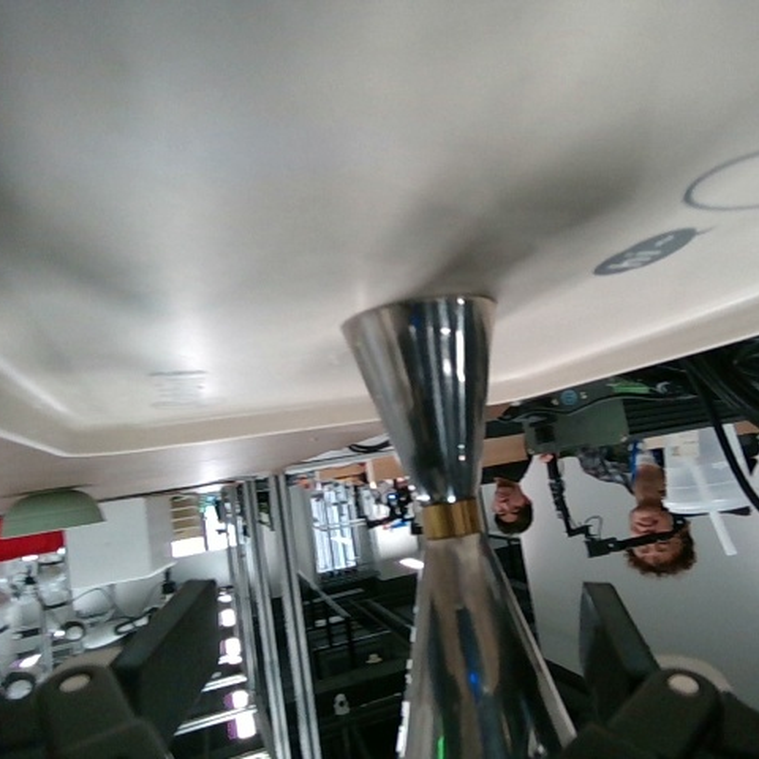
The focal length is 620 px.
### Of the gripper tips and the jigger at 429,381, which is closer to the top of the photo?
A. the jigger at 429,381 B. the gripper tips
A

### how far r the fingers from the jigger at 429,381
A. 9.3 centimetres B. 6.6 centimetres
B

